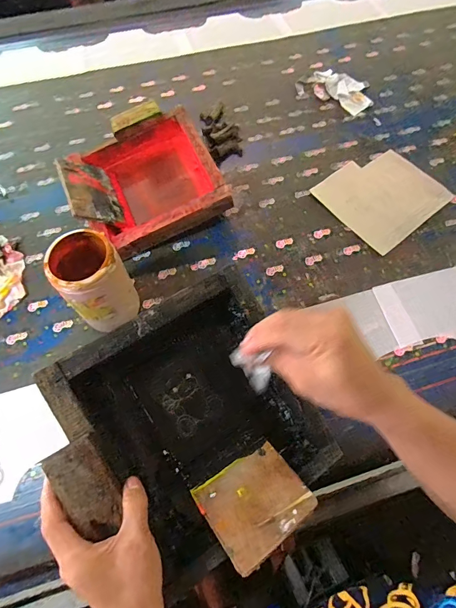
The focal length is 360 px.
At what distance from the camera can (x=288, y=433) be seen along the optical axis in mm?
435

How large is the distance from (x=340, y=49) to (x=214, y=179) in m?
0.588

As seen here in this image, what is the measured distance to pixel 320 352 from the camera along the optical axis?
28.9 centimetres

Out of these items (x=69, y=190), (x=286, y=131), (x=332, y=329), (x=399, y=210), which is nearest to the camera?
(x=332, y=329)

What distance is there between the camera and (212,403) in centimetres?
43.3

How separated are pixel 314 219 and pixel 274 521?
1.727ft

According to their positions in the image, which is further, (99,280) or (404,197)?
(404,197)

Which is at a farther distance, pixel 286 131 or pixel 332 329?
pixel 286 131

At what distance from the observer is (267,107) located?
2.701 ft

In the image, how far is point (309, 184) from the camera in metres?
0.736

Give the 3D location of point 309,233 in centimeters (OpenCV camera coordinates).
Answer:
(15.6, -13.6, 69.4)

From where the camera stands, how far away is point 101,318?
1.802 ft

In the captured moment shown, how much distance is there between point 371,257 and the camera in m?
0.669

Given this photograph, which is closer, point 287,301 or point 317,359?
point 317,359

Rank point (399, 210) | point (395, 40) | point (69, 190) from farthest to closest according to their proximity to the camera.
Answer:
point (395, 40), point (399, 210), point (69, 190)

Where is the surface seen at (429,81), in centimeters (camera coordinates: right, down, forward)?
(47.1, -52.0, 84.6)

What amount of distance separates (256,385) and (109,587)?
0.206m

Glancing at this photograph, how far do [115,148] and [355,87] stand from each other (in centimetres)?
57.1

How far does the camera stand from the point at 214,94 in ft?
2.786

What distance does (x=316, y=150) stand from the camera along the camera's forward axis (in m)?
0.779

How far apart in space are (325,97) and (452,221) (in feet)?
1.327

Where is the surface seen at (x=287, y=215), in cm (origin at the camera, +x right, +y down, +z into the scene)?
(11.6, -17.4, 71.1)

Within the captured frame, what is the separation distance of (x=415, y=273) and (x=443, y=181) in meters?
0.233
